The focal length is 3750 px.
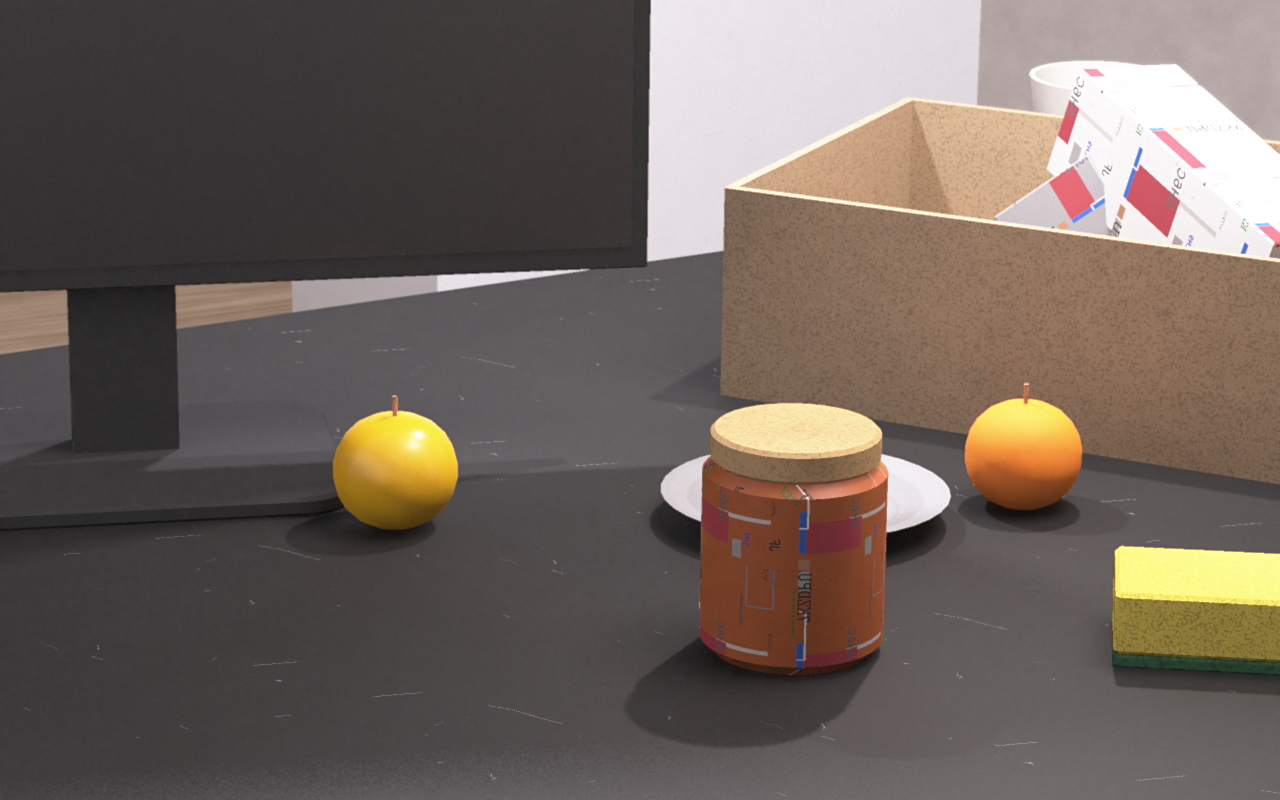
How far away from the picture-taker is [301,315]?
7.392ft

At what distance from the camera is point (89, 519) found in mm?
1881

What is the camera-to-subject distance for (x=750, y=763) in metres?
1.604

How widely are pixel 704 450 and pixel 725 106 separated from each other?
138.5 cm

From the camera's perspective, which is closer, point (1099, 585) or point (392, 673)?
point (392, 673)

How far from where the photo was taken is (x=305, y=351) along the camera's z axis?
2.181 m

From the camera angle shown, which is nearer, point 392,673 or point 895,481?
point 392,673

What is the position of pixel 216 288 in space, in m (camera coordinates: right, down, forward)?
(-0.568, -0.149, 5.028)

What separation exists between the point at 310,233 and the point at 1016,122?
0.517 meters

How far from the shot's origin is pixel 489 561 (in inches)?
72.53

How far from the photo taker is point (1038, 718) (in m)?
1.656

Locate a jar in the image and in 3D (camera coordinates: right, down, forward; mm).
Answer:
(793,539), at (69, 62, 1677)

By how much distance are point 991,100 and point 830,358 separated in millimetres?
3442

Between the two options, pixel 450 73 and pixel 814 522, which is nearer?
pixel 814 522

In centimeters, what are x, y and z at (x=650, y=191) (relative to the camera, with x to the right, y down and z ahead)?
(0.9, -18.6, 335.1)

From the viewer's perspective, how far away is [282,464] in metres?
1.951

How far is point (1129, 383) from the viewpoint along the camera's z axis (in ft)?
6.546

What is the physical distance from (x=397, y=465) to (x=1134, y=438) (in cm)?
41.2
